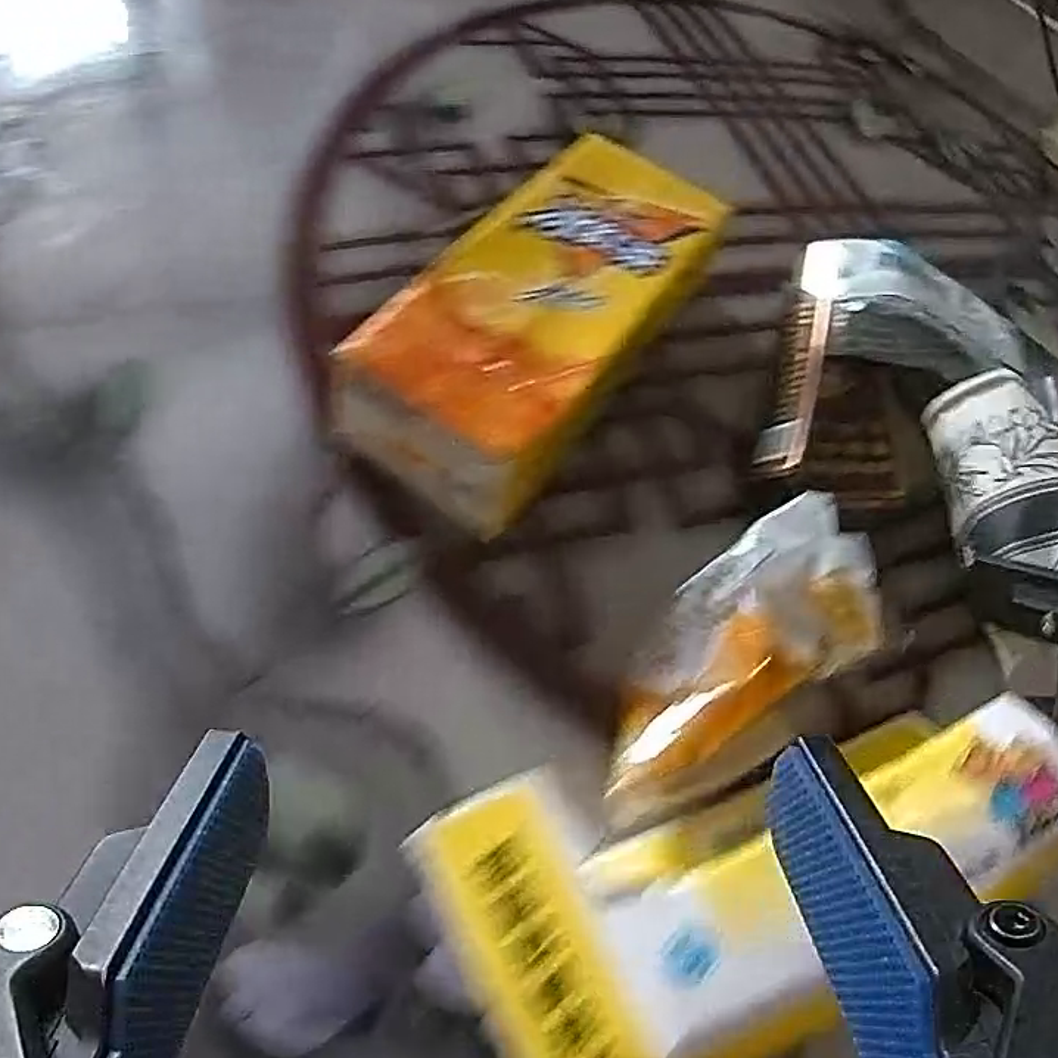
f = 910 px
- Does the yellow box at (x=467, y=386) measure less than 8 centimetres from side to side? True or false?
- true
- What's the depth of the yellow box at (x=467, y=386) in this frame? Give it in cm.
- 22.4 centimetres
